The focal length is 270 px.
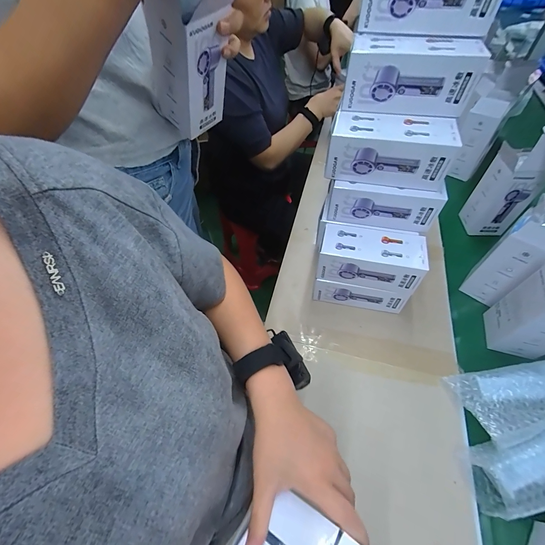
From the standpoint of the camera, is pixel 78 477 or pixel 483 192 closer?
pixel 78 477

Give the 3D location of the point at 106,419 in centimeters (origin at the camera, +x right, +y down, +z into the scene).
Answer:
(-8.8, 7.8, 14.3)

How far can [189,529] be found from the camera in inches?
6.80

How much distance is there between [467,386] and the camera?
1.370 feet

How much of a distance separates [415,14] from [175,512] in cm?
56.2

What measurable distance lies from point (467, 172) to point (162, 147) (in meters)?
0.780

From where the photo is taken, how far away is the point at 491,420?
1.249 ft

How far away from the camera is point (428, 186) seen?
1.288ft

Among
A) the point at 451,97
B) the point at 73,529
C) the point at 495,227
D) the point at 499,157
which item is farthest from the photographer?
the point at 495,227

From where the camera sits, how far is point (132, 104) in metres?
0.395

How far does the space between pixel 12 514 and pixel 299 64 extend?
1755mm

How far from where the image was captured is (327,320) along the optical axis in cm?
51.7

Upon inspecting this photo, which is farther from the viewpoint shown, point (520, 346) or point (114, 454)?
point (520, 346)

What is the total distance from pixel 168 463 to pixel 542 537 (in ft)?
1.489

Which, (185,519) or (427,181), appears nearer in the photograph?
(185,519)

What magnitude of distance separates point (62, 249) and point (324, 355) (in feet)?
1.417

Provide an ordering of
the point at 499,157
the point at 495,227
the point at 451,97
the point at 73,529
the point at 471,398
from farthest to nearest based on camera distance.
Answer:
the point at 495,227
the point at 499,157
the point at 471,398
the point at 451,97
the point at 73,529

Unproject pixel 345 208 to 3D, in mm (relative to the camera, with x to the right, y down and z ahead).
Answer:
(119, -105, 443)

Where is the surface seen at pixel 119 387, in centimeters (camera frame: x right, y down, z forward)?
(-8.4, 6.4, 15.0)

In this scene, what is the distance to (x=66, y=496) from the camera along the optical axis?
0.127 metres

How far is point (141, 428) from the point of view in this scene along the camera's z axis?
0.153m

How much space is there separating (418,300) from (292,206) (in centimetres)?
73.3

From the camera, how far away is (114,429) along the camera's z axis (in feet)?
0.475
